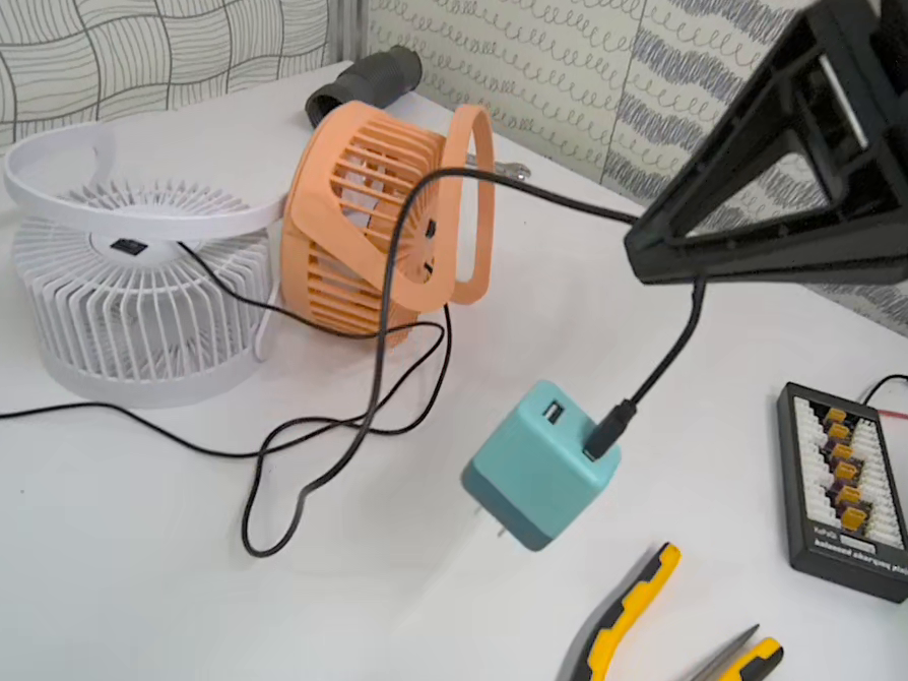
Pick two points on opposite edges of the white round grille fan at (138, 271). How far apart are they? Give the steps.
Actual span ≈ 12.6 cm
Edge pixels: (131, 407), (143, 182)
Span in the image = √((143 - 131)² + (407 - 182)²) = 225 px
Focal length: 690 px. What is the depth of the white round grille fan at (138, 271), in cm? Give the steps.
Distance = focal length × actual span / span in the image = 690 × 12.6 / 225 = 38.6 cm
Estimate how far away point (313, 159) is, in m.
0.37
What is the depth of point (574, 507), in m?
0.24
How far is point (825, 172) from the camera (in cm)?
22.3
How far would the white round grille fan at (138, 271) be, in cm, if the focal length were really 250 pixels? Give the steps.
Distance = focal length × actual span / span in the image = 250 × 12.6 / 225 = 14.0 cm
